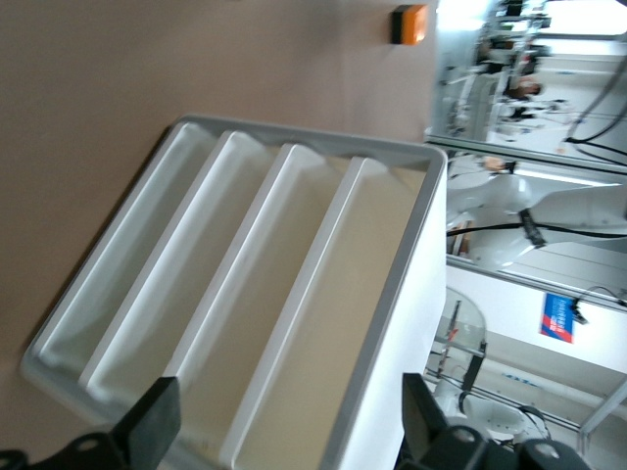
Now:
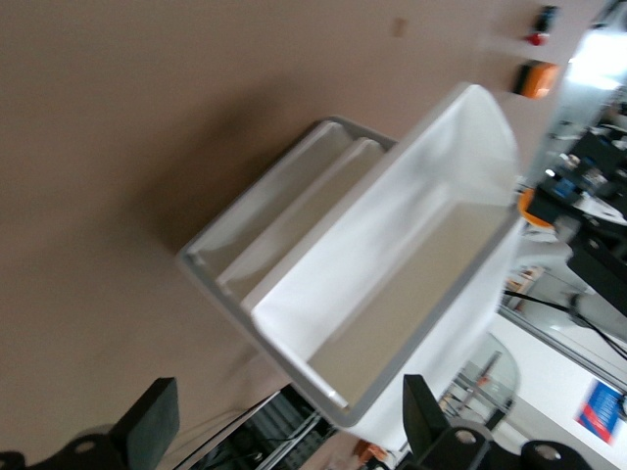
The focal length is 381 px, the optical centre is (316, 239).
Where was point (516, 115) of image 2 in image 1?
[403, 66]
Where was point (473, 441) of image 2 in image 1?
on the gripper
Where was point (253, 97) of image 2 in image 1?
[51, 117]
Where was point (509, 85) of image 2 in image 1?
[387, 36]
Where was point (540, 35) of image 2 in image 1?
out of view
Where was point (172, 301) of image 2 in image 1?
[46, 416]
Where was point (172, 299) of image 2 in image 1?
[44, 414]
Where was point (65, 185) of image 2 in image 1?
out of view
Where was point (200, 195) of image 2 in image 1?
[24, 271]
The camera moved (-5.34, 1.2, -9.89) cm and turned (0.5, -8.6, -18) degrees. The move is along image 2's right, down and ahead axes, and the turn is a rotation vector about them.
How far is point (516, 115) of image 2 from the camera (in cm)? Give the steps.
Same point in image 1: (403, 66)
Lens distortion: small
With the camera's turn undone = (403, 66) rotated by (-0.5, 8.6, 18) degrees = (517, 106)
Shift in y = 106 - 115 = -9 px, too small to triangulate
Depth by eye ≈ 112.2 cm
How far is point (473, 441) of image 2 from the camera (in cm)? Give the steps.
Same point in image 1: it moves with the camera, so can't triangulate
Depth by eye ≈ 10.1 cm
